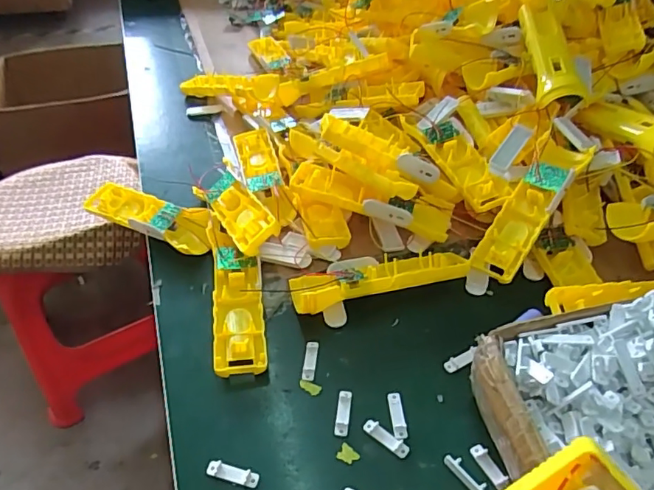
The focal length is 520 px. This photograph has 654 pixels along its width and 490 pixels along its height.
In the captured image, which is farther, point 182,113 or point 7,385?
point 7,385

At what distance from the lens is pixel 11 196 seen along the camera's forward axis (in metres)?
1.071

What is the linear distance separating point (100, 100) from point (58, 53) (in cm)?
44.6

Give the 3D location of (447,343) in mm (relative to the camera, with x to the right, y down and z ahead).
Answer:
(105, 86, 454)

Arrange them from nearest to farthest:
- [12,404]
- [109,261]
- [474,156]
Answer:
[474,156] → [109,261] → [12,404]

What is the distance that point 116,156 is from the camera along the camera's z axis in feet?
3.868

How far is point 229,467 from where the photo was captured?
1.220ft

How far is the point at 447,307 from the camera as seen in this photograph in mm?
490

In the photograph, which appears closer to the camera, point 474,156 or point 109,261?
point 474,156

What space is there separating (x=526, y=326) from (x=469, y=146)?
244 mm

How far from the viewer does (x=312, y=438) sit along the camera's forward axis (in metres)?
0.388

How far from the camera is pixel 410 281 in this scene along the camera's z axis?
18.65 inches

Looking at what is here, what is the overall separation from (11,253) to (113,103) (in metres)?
0.536

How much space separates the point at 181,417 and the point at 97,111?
1.155 m

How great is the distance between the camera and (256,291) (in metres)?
0.466

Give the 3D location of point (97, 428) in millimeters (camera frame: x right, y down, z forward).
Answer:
(-521, 418, 1189)

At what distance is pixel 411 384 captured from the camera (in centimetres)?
42.5

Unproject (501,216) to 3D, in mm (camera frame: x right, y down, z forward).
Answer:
(169, -28, 505)

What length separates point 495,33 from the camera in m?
0.630

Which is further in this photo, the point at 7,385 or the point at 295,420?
the point at 7,385

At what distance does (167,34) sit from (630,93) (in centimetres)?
74.8

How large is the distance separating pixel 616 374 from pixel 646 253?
0.617 feet

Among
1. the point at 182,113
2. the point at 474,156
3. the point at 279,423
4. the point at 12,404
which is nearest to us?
the point at 279,423
